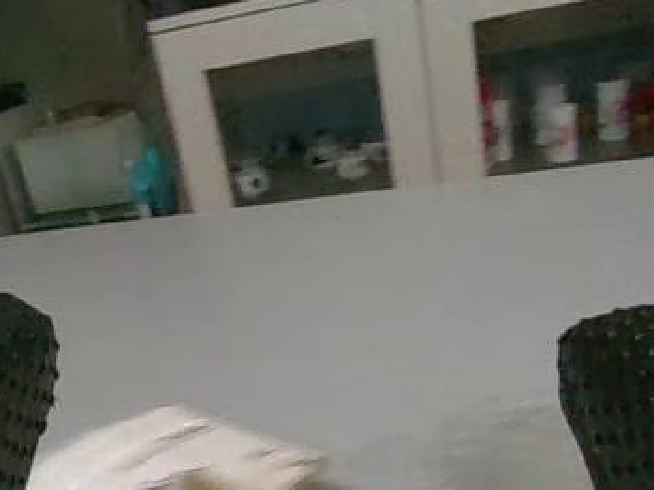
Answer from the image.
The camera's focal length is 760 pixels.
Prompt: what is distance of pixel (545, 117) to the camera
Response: 104.6 centimeters

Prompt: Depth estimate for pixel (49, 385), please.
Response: 9.7 centimeters

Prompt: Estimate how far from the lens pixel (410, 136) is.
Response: 103.1 centimeters

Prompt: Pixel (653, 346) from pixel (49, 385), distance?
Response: 7.3 centimeters

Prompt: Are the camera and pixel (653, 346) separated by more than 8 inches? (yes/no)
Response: no

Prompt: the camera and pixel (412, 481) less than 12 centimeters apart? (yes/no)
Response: no

